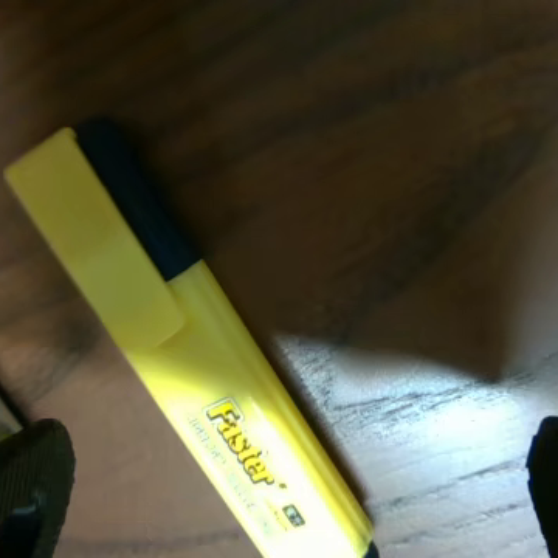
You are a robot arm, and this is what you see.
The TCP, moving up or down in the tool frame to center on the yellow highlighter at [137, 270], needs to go 33 mm up.
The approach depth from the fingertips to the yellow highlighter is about 14 mm.
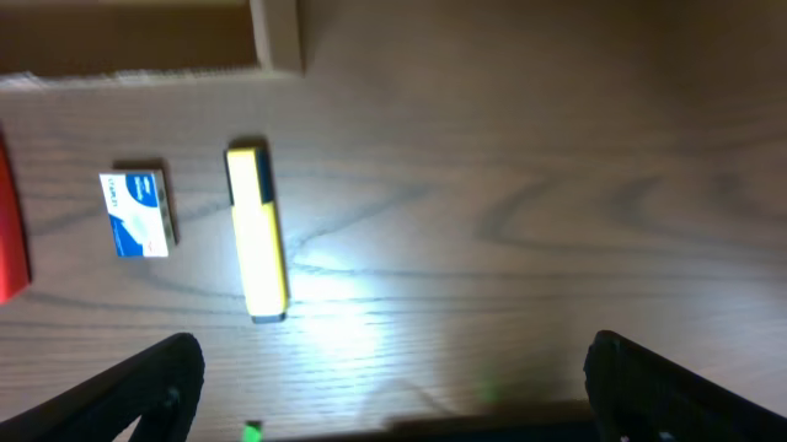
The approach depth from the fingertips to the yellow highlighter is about 145 mm.
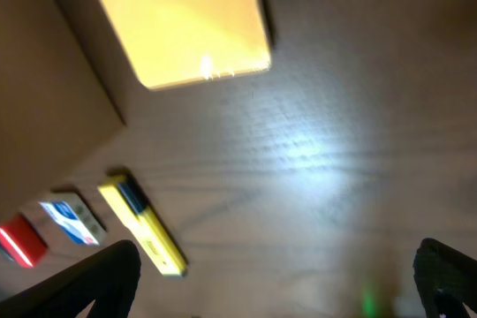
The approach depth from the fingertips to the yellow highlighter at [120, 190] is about 112 mm.
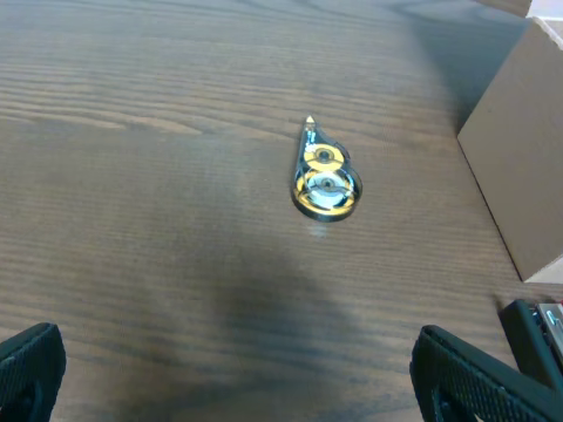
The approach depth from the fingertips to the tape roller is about 169 mm.
